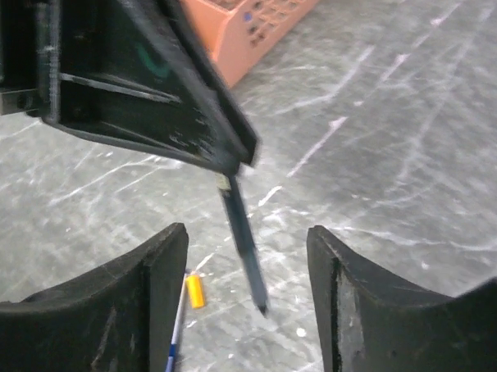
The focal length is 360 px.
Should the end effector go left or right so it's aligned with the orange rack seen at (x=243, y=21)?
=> Should be left.
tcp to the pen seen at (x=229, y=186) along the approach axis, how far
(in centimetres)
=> I'd say 2 cm.
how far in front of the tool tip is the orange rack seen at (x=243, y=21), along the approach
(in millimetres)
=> The orange rack seen at (x=243, y=21): 321 mm.
